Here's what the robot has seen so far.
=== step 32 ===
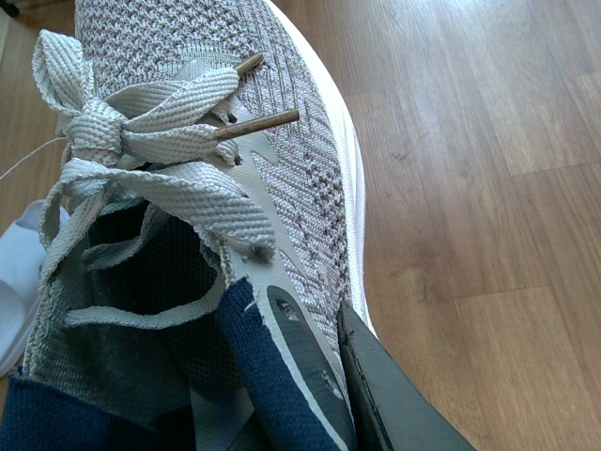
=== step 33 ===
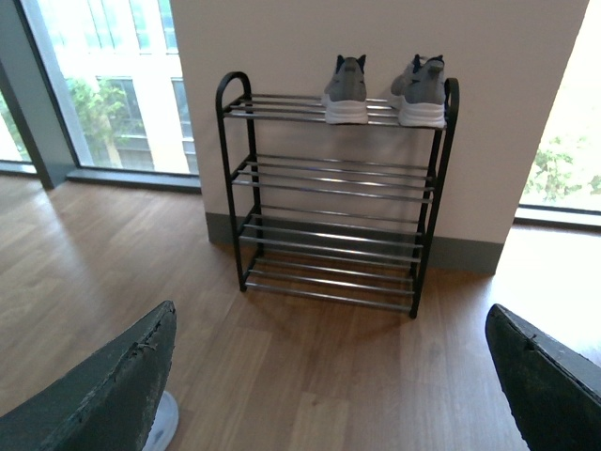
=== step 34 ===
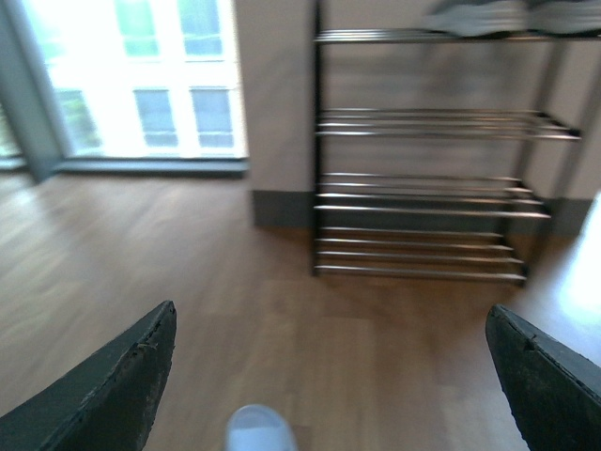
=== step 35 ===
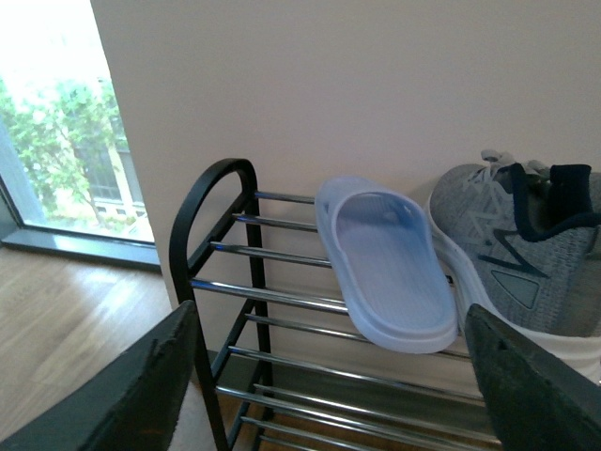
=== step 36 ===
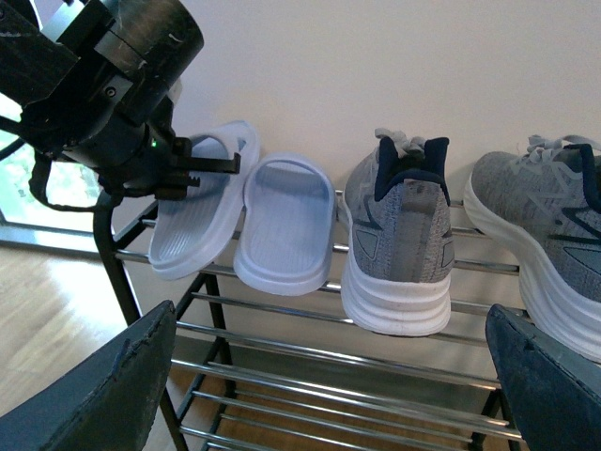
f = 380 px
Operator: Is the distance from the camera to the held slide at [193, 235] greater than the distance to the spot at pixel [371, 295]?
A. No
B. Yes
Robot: B
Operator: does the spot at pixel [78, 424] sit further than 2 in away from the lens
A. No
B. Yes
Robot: B
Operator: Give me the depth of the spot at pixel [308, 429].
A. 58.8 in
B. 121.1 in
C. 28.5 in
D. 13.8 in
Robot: C
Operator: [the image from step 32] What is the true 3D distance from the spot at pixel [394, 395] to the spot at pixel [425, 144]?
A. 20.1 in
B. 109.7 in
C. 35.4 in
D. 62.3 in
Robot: A
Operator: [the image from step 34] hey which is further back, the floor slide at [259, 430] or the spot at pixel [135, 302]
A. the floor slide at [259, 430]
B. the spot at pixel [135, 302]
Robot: B
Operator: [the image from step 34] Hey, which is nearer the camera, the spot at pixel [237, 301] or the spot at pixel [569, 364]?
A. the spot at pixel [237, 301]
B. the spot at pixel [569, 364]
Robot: B
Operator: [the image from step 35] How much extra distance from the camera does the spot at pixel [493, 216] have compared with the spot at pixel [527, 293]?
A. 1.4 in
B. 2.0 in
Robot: B
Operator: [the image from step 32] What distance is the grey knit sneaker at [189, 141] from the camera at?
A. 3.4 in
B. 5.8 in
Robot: A
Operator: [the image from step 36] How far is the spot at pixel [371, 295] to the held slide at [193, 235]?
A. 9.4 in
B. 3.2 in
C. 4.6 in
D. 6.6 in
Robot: D
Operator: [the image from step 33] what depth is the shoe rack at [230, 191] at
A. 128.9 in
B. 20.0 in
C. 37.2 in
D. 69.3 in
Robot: C
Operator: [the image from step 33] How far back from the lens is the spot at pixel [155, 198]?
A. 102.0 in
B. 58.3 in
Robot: B
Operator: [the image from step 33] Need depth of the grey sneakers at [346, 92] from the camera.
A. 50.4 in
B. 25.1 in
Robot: B
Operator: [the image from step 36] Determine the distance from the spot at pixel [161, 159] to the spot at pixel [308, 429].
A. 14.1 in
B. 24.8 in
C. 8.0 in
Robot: B
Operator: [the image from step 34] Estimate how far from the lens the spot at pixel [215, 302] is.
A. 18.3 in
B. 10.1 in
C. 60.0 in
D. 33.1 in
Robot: D
